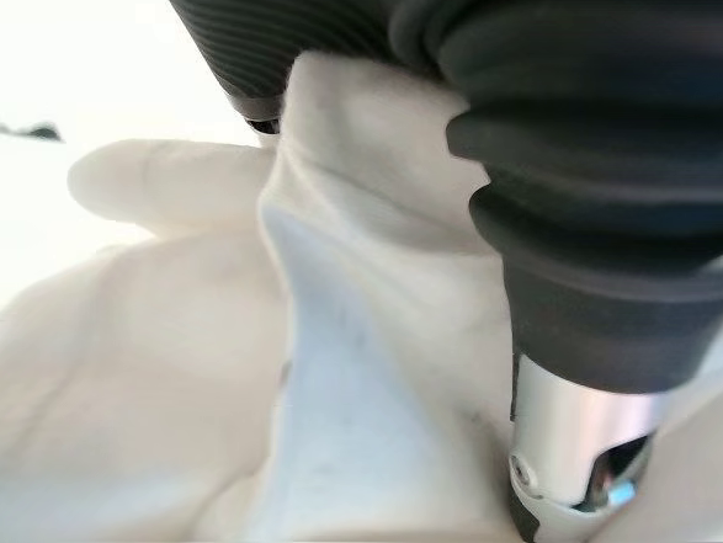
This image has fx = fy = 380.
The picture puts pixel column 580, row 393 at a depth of 60 mm.
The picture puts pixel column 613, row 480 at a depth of 68 mm.
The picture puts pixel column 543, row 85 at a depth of 42 mm.
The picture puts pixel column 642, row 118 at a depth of 37 mm.
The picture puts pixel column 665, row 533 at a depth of 74 mm.
